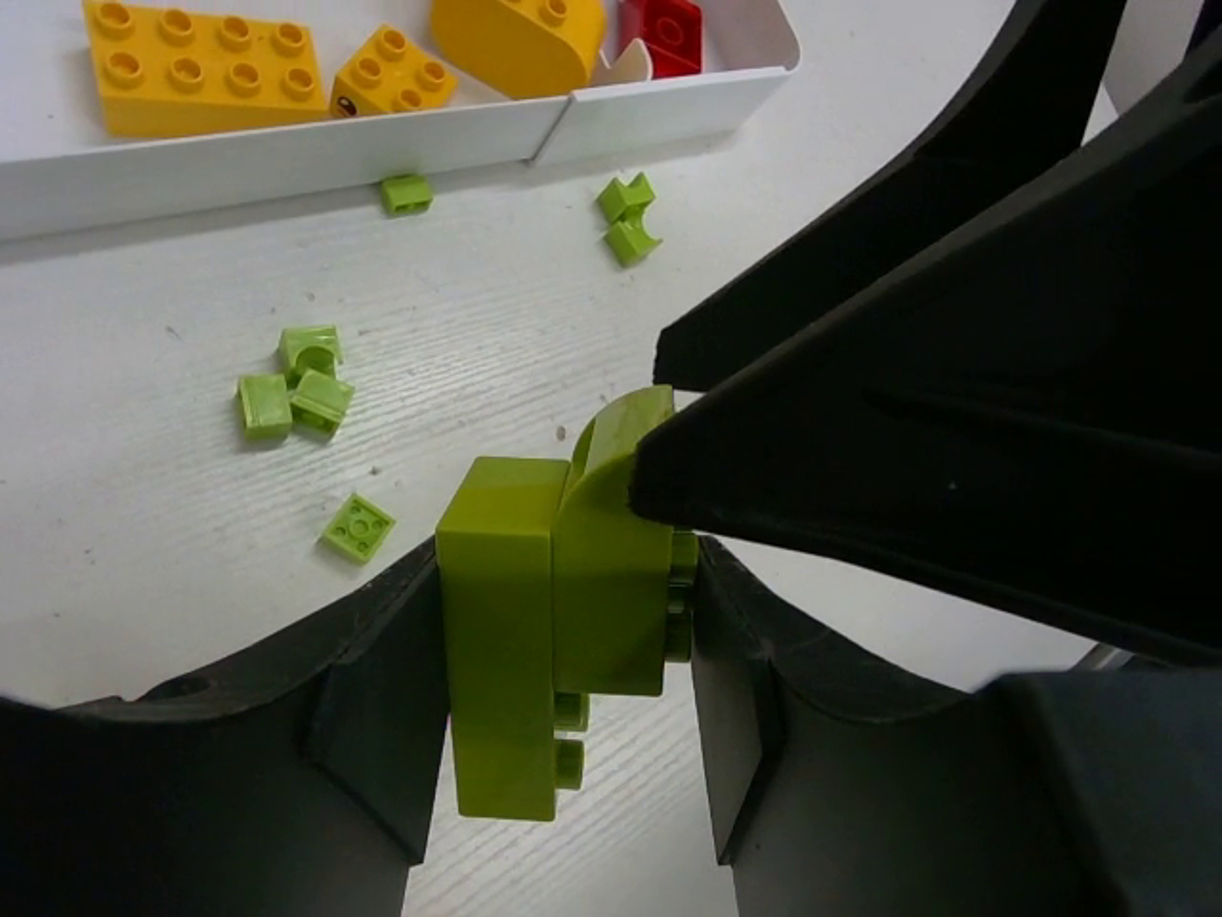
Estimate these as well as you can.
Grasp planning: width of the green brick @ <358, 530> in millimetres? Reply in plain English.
The green brick @ <358, 530> has a width of 16mm.

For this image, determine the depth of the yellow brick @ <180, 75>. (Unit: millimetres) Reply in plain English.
The estimated depth of the yellow brick @ <180, 75> from the camera is 223mm.

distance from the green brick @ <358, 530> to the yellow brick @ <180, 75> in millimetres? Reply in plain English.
As the crow flies, the green brick @ <358, 530> to the yellow brick @ <180, 75> is 148mm.

